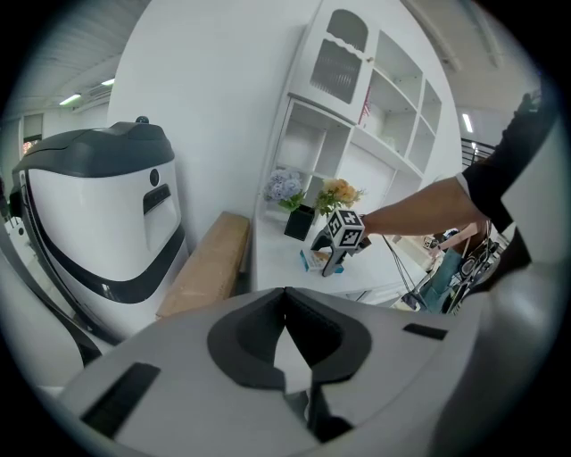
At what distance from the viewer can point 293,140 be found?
655 mm

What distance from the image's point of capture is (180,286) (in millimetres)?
296

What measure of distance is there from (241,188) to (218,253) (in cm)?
39.8

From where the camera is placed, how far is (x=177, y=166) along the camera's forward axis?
58.6cm

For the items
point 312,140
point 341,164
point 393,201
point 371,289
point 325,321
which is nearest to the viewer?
point 325,321

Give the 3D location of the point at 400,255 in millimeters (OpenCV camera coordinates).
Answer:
(736, 191, 686)

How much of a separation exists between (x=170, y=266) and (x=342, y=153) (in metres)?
0.860

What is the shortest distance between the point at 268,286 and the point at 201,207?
26.34 inches

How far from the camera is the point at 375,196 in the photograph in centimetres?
92.1

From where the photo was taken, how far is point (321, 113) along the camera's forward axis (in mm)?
419

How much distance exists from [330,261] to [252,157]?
0.608 m

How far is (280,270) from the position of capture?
367mm

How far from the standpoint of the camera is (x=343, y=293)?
1.162 feet

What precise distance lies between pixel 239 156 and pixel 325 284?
2.247 ft

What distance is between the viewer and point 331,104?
0.384m

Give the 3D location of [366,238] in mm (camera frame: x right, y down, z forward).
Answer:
(255, 41, 378)

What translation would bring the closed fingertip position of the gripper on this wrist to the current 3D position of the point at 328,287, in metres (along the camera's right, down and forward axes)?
(0.120, 0.124, 0.242)

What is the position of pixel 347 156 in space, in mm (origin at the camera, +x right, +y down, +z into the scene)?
(395, -429, 737)

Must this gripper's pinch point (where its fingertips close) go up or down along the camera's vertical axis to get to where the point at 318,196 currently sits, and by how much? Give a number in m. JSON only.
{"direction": "up", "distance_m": 0.159}

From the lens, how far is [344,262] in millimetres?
476

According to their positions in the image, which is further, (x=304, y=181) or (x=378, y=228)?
(x=304, y=181)

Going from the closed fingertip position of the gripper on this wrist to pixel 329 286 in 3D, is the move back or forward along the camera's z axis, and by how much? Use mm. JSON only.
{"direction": "forward", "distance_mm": 249}

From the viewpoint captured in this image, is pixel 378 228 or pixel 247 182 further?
pixel 247 182

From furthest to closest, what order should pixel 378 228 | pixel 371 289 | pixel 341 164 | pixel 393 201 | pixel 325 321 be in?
1. pixel 393 201
2. pixel 341 164
3. pixel 371 289
4. pixel 378 228
5. pixel 325 321

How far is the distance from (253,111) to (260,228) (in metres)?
0.571

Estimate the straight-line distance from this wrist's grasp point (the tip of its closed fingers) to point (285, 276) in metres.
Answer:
0.258

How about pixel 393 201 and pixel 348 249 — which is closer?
pixel 348 249
